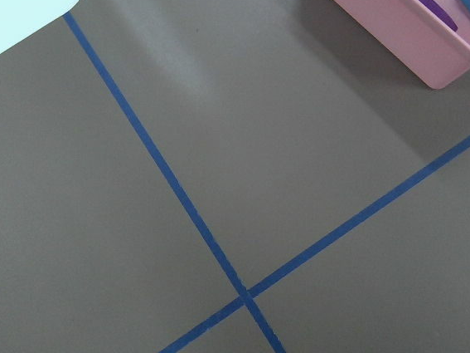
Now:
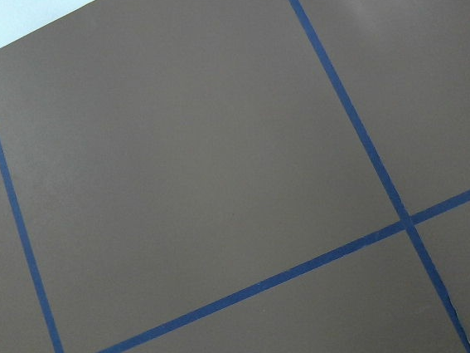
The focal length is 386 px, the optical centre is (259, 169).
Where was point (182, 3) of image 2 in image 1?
[0, 104]
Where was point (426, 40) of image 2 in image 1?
[243, 111]
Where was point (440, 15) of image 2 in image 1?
[253, 85]
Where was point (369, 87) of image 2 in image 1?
[194, 166]
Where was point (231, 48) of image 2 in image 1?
[54, 144]
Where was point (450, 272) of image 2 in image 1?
[292, 340]
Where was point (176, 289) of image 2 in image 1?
out of view
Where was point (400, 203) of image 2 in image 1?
[237, 278]
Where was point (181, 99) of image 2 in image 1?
[8, 204]
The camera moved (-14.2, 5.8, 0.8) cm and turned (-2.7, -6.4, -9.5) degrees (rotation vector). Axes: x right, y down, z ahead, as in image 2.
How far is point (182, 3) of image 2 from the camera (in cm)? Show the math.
Same point in image 1: (0, 104)
Lens distortion: small
Without the rotation = (0, 104) rotated by (2.7, 6.4, 9.5) degrees = (70, 53)
Parallax in x = 70 - 182 = -112 px
Pixels from centre = 70 - 259 = -189 px
Depth = (focal length * move right - pixels from centre * move ahead) / parallax = (386 * (-14.2) - (-189) * 0.8) / (-112) = (-5481.2 - (-151.2)) / (-112) = -5330 / (-112) = 47.6 cm
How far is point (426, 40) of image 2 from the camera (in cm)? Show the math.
Same point in image 1: (243, 111)
Lens distortion: small
Without the rotation = (243, 111) rotated by (2.7, 6.4, 9.5) degrees = (297, 94)
Parallax in x = 297 - 426 = -129 px
Pixels from centre = 297 - 259 = 38 px
Depth = (focal length * move right - pixels from centre * move ahead) / parallax = (386 * (-14.2) - 38 * 0.8) / (-129) = (-5481.2 - 30.4) / (-129) = -5511.6 / (-129) = 42.7 cm
